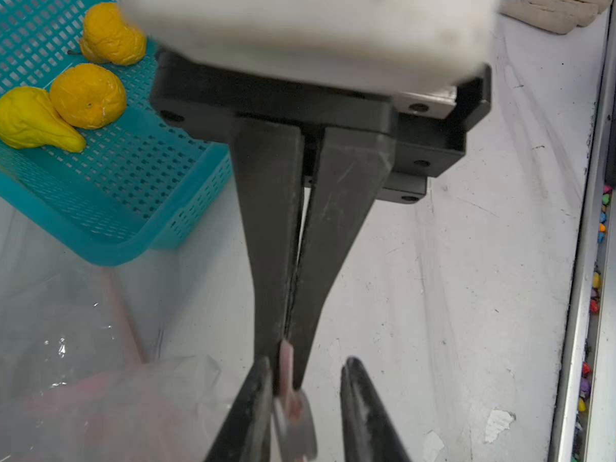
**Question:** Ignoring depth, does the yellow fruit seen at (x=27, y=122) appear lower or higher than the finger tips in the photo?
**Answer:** Higher.

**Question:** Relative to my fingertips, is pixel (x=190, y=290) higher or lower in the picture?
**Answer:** Higher.

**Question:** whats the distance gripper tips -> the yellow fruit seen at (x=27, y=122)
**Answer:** 411 mm.

